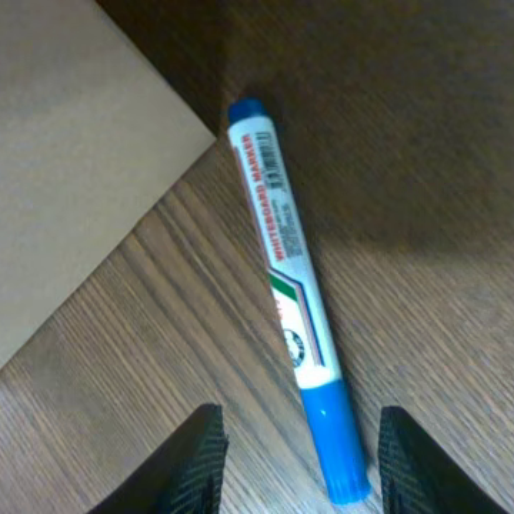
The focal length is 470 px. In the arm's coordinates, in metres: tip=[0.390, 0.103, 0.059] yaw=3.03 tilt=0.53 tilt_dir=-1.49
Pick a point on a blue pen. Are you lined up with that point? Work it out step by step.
Blue pen: pixel (252, 133)
Going straight down, the gripper lands at: (321, 381)
Offset right in the image ~ -0.024 m
Offset up in the image ~ 0.082 m
Image right, in the arm's axes = (cos(yaw), sin(yaw)) = (cos(3.03), sin(3.03)) = (-0.994, 0.111)
Image up, in the arm's axes = (-sin(yaw), cos(yaw)) = (-0.111, -0.994)
Move = offset right * image right + offset up * image up = -0.024 * (-0.994, 0.111) + 0.082 * (-0.111, -0.994) = (0.015, -0.084) m
New position = tip + move = (0.390, 0.103) + (0.015, -0.084) = (0.405, 0.019) m
Length of the move = sqrt(0.015**2 + (-0.084)**2) = 0.085 m
Lined up (within 0.02 m)? 0.085 >= 0.02, so no
